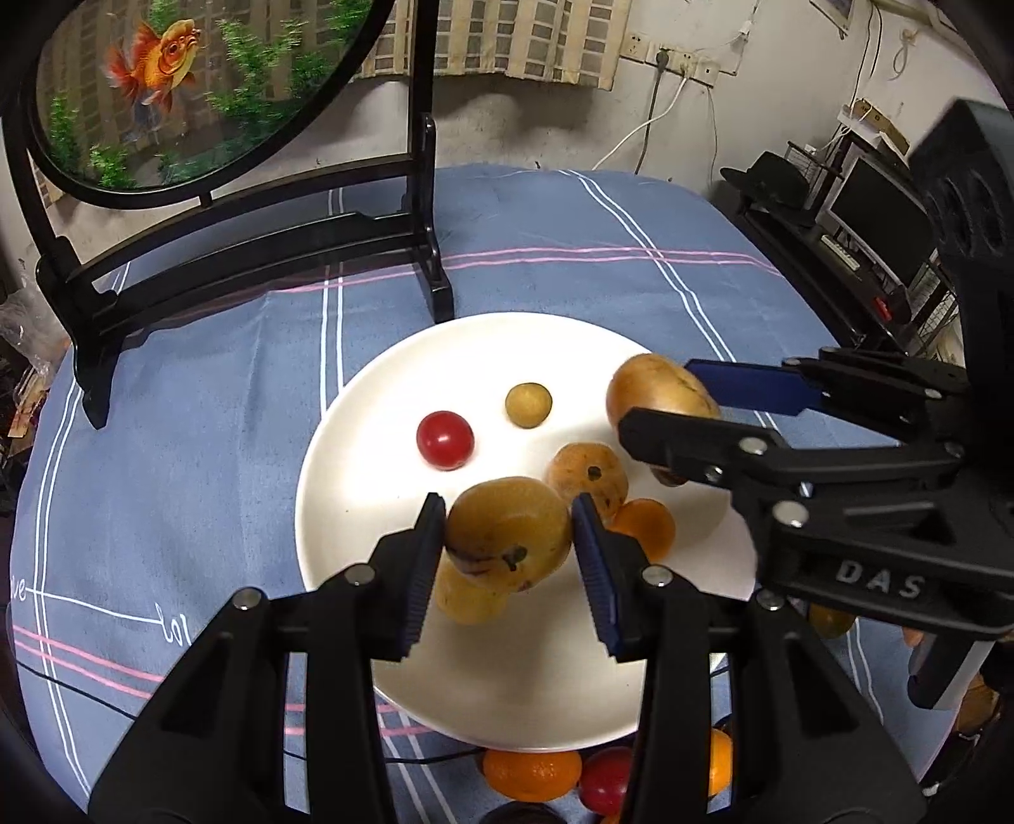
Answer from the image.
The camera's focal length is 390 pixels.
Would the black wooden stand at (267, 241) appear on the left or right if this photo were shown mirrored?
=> right
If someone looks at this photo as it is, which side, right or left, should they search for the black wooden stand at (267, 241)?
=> left
